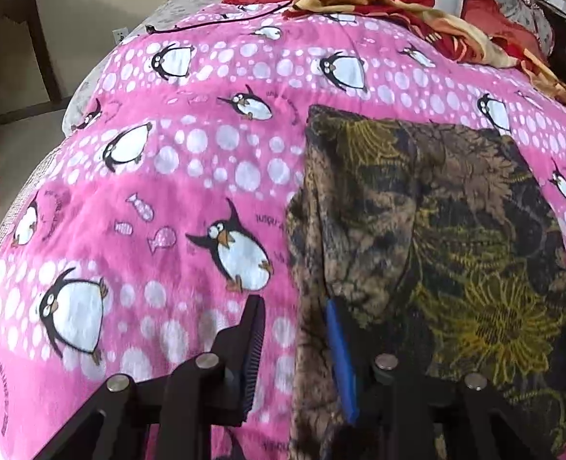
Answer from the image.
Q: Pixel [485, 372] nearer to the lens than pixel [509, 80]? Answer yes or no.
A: Yes.
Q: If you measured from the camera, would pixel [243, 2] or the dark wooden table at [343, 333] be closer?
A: Not in frame.
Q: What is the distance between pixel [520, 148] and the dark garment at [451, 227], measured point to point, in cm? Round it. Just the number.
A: 22
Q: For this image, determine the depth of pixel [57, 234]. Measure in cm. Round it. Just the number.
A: 17
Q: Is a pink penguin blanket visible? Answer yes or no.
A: Yes.
